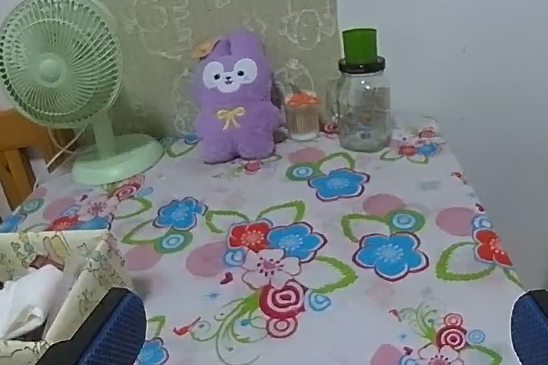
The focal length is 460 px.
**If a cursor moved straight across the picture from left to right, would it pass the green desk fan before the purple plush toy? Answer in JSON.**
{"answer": "yes"}

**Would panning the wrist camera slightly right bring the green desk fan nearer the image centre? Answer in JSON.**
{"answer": "no"}

